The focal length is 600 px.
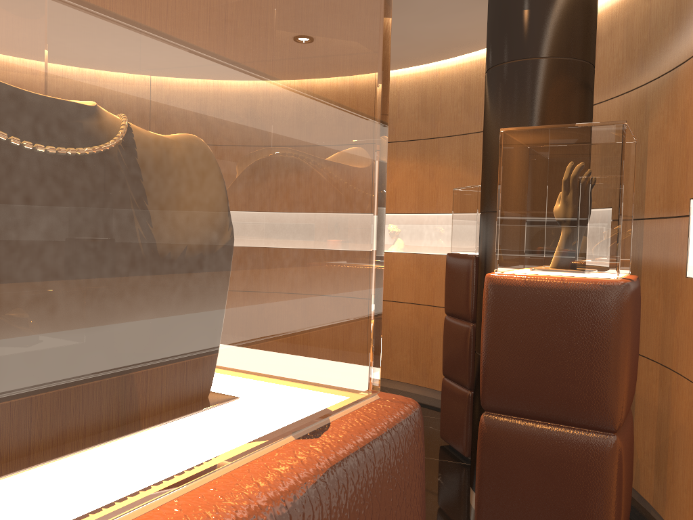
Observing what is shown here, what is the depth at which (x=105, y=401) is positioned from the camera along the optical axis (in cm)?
23

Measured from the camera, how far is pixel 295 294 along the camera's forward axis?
0.34m

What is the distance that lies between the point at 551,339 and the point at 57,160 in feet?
6.37

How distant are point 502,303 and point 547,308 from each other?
148mm

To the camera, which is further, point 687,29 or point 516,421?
point 687,29

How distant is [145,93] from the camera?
0.24 meters

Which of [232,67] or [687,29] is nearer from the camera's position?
[232,67]

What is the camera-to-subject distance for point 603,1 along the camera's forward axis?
4218 mm

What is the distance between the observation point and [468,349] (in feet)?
14.1

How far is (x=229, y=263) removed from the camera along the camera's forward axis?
290 mm

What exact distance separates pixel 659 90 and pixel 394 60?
2811 millimetres

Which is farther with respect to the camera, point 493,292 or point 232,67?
point 493,292

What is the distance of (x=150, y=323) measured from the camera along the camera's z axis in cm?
25

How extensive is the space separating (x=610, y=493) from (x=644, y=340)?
1996 mm

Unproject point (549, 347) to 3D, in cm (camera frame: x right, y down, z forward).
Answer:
(66, 29, 197)

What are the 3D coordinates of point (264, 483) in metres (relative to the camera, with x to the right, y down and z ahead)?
(-0.04, 0.11, 0.29)

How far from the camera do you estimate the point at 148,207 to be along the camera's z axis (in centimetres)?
24

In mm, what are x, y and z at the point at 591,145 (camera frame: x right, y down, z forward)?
(790, -369, 1931)

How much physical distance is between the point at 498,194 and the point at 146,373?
1955mm

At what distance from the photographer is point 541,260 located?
2.02 metres

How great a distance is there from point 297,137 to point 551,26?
3331 millimetres

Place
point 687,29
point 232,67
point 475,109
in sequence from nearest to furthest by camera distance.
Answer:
point 232,67 < point 687,29 < point 475,109

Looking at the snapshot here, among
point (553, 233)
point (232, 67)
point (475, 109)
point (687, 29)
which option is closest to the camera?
point (232, 67)
